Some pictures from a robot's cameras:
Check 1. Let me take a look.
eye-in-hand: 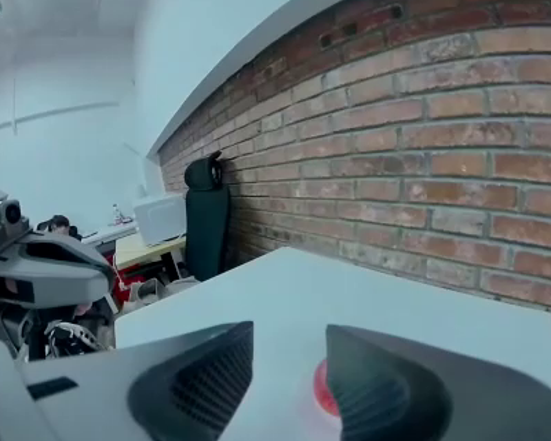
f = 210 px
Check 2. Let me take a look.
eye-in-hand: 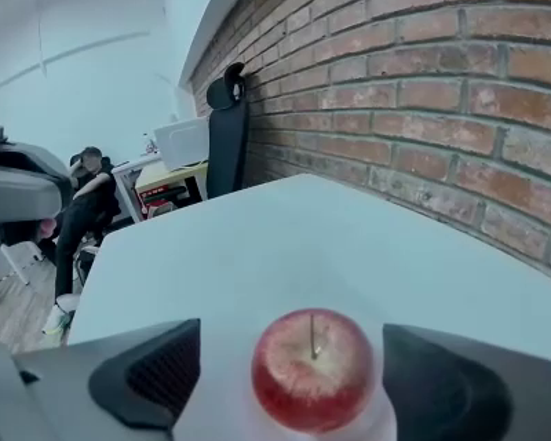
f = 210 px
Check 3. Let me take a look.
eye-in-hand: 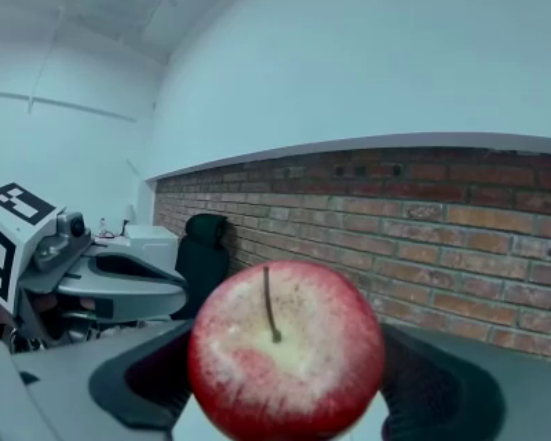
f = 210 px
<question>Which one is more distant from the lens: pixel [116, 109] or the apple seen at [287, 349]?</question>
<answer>Pixel [116, 109].</answer>
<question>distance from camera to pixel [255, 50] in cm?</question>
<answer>84.2 cm.</answer>
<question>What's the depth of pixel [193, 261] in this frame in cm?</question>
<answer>109.5 cm.</answer>
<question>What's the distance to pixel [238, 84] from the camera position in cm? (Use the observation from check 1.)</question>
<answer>76.7 cm.</answer>
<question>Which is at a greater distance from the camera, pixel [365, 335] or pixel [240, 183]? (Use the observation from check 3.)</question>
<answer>Pixel [240, 183].</answer>
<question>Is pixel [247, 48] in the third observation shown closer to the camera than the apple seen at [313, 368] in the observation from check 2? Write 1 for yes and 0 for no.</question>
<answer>0</answer>
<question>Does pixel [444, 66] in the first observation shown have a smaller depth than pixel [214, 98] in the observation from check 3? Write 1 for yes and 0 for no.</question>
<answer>1</answer>
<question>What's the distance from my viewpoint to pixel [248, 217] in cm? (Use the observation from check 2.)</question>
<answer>43.7 cm.</answer>
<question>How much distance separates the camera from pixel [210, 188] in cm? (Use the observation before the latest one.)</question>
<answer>108.4 cm.</answer>
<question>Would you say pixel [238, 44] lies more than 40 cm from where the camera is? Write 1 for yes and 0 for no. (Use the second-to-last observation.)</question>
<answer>1</answer>
